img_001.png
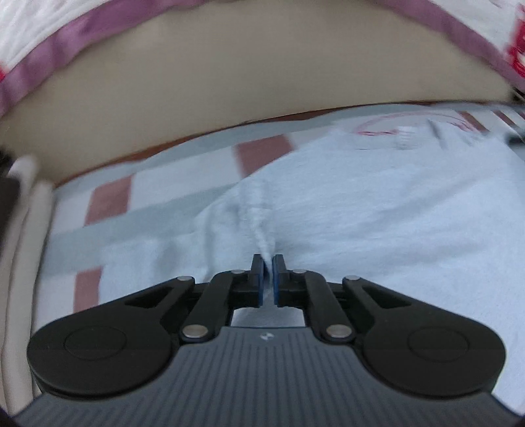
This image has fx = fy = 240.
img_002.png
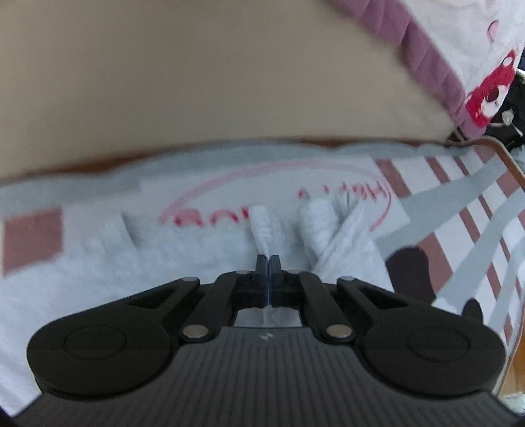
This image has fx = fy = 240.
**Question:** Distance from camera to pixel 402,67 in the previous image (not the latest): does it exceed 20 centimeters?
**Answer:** Yes

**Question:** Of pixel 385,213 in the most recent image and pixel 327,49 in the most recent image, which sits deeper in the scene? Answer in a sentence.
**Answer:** The farther one is pixel 385,213 in the most recent image.

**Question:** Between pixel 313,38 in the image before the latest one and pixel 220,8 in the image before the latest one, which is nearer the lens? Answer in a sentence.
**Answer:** The nearer one is pixel 220,8 in the image before the latest one.

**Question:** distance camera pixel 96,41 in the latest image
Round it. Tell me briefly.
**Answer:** Around 10 centimeters.

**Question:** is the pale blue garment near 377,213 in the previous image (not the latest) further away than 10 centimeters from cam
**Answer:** Yes

